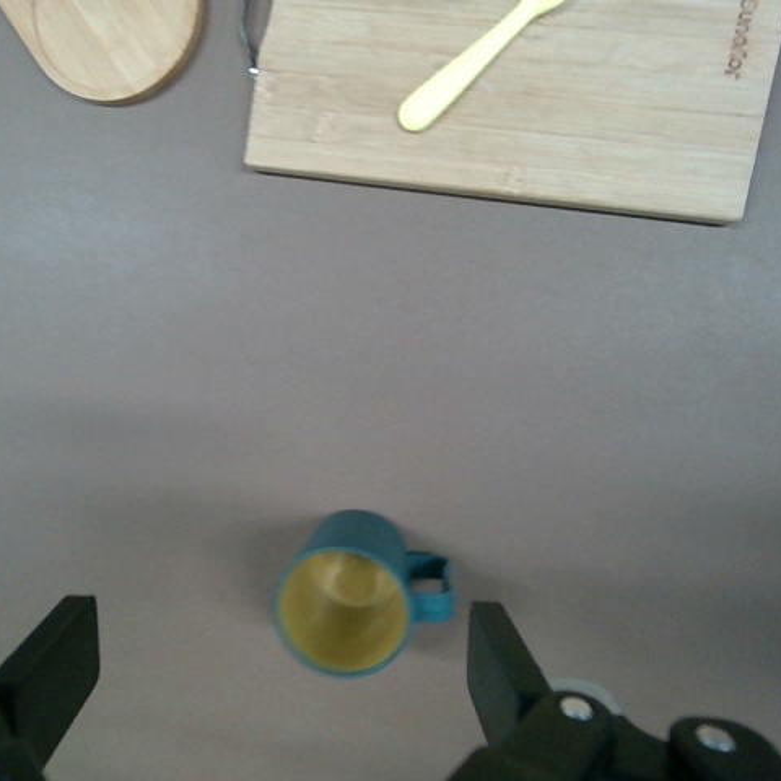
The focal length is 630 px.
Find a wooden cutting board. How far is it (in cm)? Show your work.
Position in the image: (623, 106)
Endpoints: (261, 57), (764, 113)
Span in pixels = √((764 - 261)² + (113 - 57)²) = 506 px
True span ≈ 32.6 cm
Depth = focal length × true span / span in pixels = 630 × 32.6 / 506 = 40.6 cm
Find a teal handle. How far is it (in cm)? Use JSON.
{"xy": [433, 609], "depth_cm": 37.7}
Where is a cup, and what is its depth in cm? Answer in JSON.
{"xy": [349, 606], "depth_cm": 44.1}
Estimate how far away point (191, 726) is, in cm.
49.9
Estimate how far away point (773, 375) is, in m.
0.415
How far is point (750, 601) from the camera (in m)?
0.428
